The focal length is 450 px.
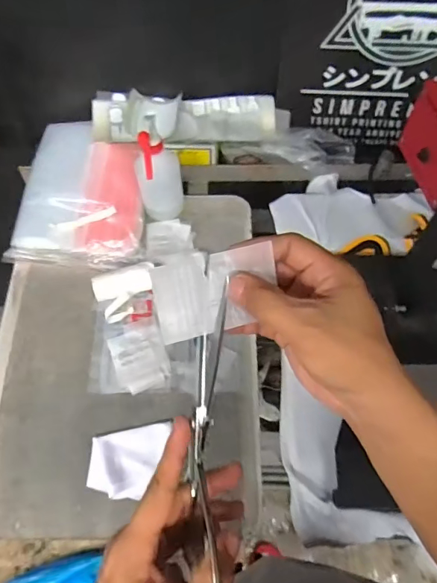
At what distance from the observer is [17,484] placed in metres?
0.624

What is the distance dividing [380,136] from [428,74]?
134mm

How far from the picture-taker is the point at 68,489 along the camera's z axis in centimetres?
61.6

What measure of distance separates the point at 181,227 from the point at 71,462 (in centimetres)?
41.3

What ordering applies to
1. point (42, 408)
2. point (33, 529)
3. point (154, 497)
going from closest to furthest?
point (154, 497), point (33, 529), point (42, 408)

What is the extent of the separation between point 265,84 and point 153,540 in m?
0.762

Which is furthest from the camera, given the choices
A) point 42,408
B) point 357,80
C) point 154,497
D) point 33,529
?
point 357,80

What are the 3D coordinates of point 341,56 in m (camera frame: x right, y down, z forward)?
(0.204, -0.391, 0.750)

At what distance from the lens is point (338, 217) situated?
79.6 cm

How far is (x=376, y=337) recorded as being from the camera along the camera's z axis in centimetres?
27.8

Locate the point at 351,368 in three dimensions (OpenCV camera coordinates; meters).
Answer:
(0.079, 0.046, 0.269)

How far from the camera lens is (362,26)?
701 mm

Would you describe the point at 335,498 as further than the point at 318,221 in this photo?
No

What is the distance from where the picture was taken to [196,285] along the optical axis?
30.2cm

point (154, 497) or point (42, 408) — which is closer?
point (154, 497)

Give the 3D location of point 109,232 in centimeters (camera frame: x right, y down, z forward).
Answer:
(-18.5, -10.0, 76.8)

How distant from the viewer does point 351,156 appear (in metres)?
0.849

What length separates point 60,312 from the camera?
73.4 cm

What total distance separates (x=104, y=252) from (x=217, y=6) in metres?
0.453

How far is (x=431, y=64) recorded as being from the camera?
2.444 ft

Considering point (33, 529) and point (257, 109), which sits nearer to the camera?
point (33, 529)

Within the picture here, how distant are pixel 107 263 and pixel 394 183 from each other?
531 millimetres

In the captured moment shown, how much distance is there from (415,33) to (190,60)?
0.380 metres
